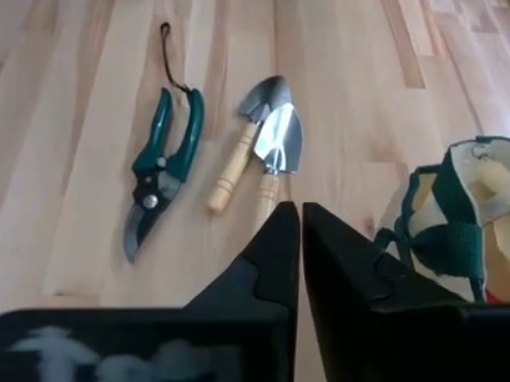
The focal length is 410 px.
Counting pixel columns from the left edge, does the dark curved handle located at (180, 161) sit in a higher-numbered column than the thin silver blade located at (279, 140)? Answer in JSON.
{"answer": "no"}
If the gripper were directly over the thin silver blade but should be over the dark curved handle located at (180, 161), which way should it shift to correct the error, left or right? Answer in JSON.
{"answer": "left"}
